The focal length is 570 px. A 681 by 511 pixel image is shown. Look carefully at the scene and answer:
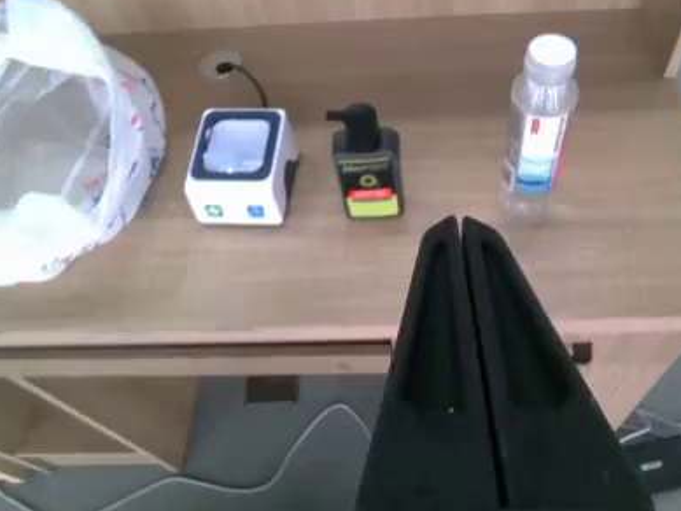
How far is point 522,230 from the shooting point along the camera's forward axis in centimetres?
57.2

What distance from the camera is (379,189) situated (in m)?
0.554

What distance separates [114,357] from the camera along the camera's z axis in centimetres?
63.2

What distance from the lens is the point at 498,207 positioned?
1.930 feet
